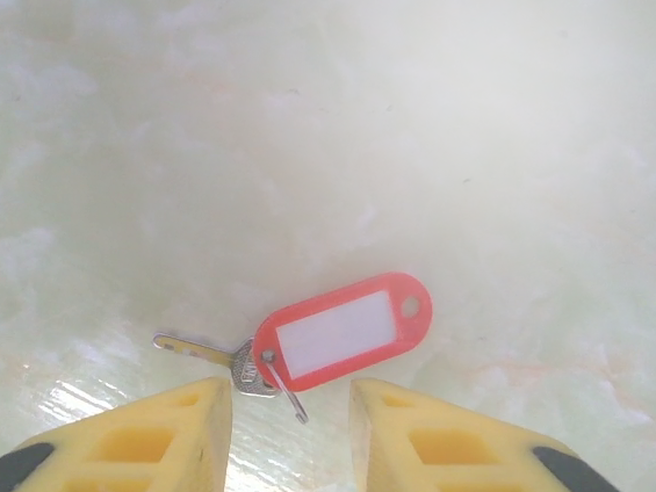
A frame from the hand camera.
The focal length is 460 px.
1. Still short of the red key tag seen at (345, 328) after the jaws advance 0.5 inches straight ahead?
yes
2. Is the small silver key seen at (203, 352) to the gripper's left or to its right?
left
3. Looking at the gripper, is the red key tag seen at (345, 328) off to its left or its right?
right
